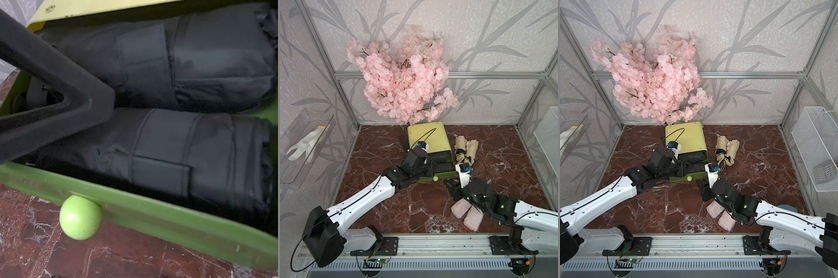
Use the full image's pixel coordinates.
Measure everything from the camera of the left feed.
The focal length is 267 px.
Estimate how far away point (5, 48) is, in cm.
10.5
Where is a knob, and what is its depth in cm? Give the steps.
Position in the image: (80, 218)
Opposite edges: (60, 208), (98, 227)
Span in pixels = sqrt((98 - 60)**2 + (227 - 208)**2) = 42 px
Real span ~ 2.3 cm
Depth = focal length * real span / span in pixels = 267 * 2.3 / 42 = 14.6 cm
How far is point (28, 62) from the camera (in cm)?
11.2
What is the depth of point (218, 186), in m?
0.121
